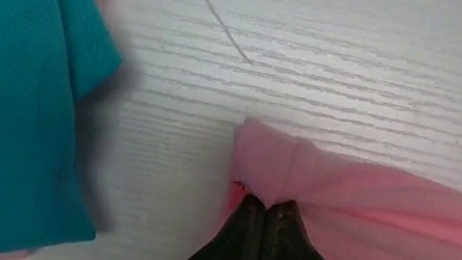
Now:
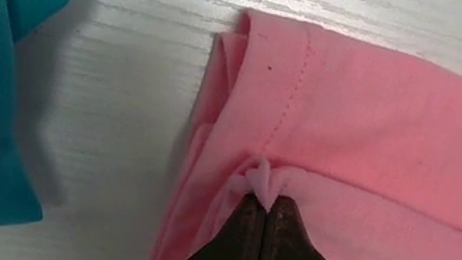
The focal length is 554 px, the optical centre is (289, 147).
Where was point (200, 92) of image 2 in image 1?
[223, 141]
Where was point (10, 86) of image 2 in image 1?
[69, 132]
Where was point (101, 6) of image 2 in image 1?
[147, 76]
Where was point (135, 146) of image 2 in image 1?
[172, 187]
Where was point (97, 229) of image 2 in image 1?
[141, 255]
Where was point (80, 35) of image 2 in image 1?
[129, 99]
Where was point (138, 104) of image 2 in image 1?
[174, 152]
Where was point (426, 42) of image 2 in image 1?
[416, 95]
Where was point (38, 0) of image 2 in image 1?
[92, 70]
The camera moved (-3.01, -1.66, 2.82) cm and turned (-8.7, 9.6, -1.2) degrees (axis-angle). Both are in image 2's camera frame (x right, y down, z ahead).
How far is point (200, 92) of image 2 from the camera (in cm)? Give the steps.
In image 1: (223, 141)
Lens distortion: small
Without the rotation = (223, 141) rotated by (8.7, -9.6, 1.2) degrees = (125, 52)
Parallax in x = 125 − 200 = -75 px
Pixels from centre = 125 − 289 = -164 px
Depth = (focal length × move right − pixels from centre × move ahead) ÷ parallax = (554 × (-3.01) − (-164) × 2.82) ÷ (-75) = (-1667.54 − (-462.48)) ÷ (-75) = -1205.06 ÷ (-75) = 16.1 cm
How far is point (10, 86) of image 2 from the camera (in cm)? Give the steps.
In image 1: (69, 132)
Lens distortion: small
Without the rotation = (69, 132) rotated by (8.7, -9.6, 1.2) degrees = (-51, 35)
Parallax in x = -51 − 10 = -61 px
Pixels from centre = -51 − 289 = -340 px
Depth = (focal length × move right − pixels from centre × move ahead) ÷ parallax = (554 × (-3.01) − (-340) × 2.82) ÷ (-61) = (-1667.54 − (-958.8)) ÷ (-61) = -708.74 ÷ (-61) = 11.6 cm
